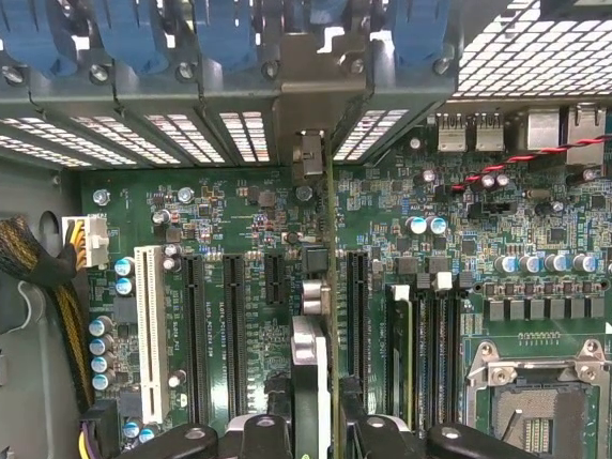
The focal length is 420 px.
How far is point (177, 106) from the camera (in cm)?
10.7
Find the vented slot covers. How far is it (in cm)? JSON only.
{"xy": [165, 135], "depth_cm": 13.9}
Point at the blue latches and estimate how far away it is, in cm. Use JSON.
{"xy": [225, 32], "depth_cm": 8.6}
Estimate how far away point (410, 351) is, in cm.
19.8
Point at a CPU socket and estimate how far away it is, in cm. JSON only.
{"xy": [534, 412], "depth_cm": 21.8}
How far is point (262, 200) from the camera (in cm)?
20.9
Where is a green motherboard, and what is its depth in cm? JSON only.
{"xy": [217, 214], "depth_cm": 21.0}
